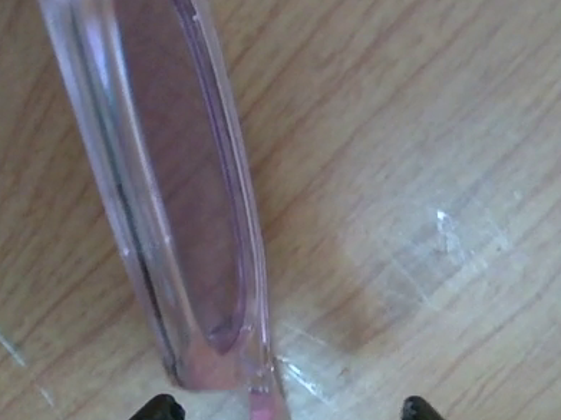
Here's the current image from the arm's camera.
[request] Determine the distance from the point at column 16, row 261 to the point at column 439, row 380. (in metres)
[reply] 0.084 metres
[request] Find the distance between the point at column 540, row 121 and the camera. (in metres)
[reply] 0.098 metres
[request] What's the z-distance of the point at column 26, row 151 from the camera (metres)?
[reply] 0.094 metres
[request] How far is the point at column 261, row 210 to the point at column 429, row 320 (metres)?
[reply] 0.039 metres
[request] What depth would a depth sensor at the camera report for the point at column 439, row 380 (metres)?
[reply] 0.112 metres
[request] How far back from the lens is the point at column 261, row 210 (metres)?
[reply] 0.099 metres
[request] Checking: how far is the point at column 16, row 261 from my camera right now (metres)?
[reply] 0.099 metres
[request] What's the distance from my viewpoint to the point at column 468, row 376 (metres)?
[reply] 0.112 metres
